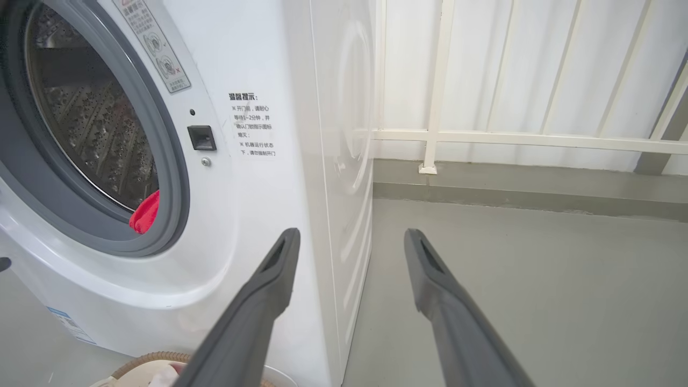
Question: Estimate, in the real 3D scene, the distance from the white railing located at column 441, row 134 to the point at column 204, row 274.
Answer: About 83.5 cm.

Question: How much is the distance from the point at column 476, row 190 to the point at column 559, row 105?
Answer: About 39.5 cm, straight-line.

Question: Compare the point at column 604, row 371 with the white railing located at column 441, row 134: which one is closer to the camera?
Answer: The point at column 604, row 371 is nearer the lens.

